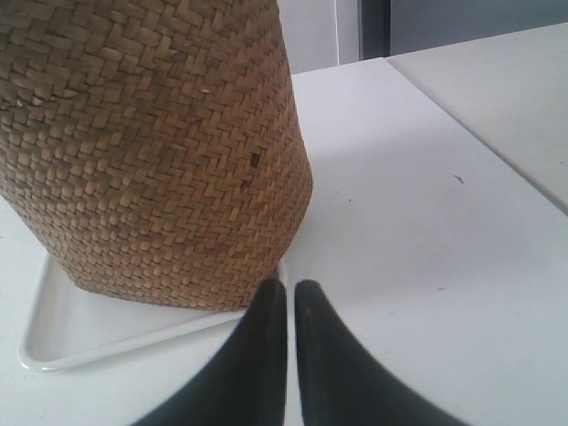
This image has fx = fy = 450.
How much deeper does the spot at pixel <187, 375> sit in the image than the basket seen at <147, 141> in m? Answer in a sentence.
Answer: In this image, the spot at pixel <187, 375> is behind the basket seen at <147, 141> by roughly 0.065 m.
Can you estimate how far the tray seen at <56, 333> is from the basket seen at <147, 141> in m? Answer in a sentence.
Answer: A straight line from the basket seen at <147, 141> to the tray seen at <56, 333> would be 0.190 m long.
Tell me the distance from the camera to the tray seen at <56, 333>. I need it in m. Answer in a sentence.
Answer: In camera coordinates, the tray seen at <56, 333> has a depth of 0.333 m.
Is the spot at pixel <455, 92> or is the spot at pixel <192, 171> the farther one from the camera? Answer in a sentence.
Answer: In terms of distance to the camera, between the spot at pixel <455, 92> and the spot at pixel <192, 171> the larger belongs to the spot at pixel <455, 92>.
